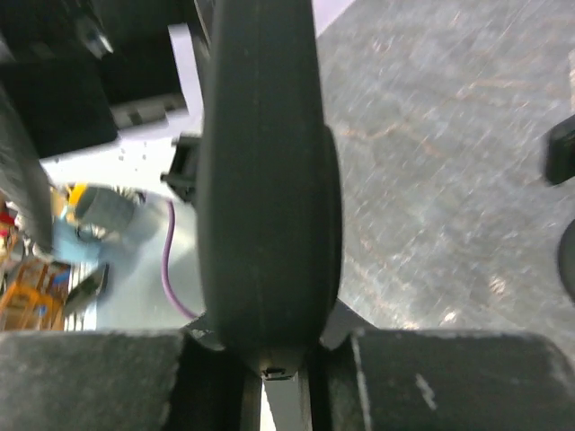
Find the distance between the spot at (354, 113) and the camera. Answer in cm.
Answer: Somewhere near 47.7 centimeters.
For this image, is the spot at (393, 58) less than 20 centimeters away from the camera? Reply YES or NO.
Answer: NO
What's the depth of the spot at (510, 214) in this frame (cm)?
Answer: I'd estimate 31.1 centimeters.
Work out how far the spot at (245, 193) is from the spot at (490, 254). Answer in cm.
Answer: I'd say 31.7 centimeters.
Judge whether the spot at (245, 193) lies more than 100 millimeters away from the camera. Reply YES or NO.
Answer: NO
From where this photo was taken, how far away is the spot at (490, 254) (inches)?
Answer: Depth: 12.1 inches.
